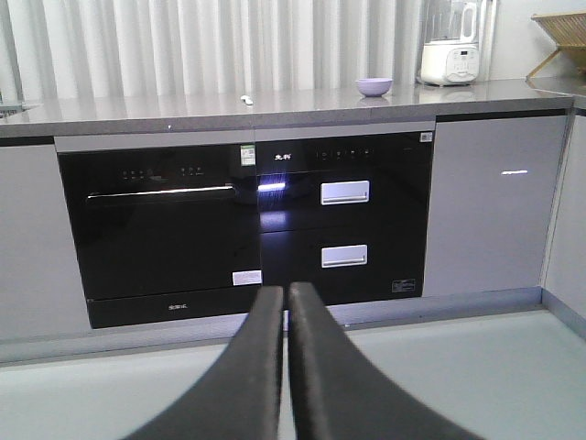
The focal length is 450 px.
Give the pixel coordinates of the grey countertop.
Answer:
[302, 105]

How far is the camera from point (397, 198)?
153.9 centimetres

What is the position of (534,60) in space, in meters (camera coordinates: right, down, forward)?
(1.134, -0.631, 2.062)

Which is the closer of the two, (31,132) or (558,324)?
(31,132)

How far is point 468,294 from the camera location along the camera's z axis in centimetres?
171.7

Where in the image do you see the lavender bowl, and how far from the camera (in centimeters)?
(373,86), 159.7 centimeters

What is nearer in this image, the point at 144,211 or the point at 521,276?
the point at 144,211

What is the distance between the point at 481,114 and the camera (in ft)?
4.822

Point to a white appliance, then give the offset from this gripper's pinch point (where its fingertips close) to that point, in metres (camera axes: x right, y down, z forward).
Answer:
(448,55), offset (0.654, -0.605, 1.685)

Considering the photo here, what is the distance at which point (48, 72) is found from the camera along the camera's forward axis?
6.186 feet

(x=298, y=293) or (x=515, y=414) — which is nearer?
(x=298, y=293)

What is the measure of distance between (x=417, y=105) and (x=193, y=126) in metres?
0.695

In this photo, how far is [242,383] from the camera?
0.241 ft

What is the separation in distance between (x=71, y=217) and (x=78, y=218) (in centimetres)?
1.9

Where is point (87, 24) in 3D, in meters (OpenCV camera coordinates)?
(-0.774, -0.701, 1.816)

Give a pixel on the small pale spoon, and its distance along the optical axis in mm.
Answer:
[245, 100], 1627 mm

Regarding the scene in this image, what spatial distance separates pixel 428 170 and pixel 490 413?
2.440ft

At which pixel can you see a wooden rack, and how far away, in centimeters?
(564,36), 190.7 centimeters

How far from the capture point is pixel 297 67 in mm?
1985

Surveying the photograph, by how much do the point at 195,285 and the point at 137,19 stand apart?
112.1 cm

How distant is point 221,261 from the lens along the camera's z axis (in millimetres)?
1527

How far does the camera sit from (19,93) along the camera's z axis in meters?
1.888
